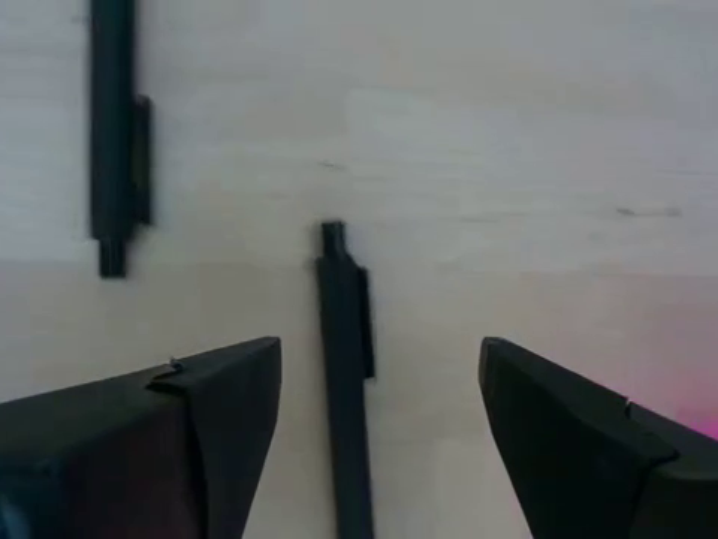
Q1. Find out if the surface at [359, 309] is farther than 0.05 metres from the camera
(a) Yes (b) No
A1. a

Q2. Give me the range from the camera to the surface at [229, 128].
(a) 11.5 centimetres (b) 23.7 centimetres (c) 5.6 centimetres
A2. a

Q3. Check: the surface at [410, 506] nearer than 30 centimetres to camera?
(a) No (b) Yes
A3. b

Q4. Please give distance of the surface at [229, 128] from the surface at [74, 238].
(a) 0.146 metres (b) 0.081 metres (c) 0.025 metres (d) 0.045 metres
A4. d

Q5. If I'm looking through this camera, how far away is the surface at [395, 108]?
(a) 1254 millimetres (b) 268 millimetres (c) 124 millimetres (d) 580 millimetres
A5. c

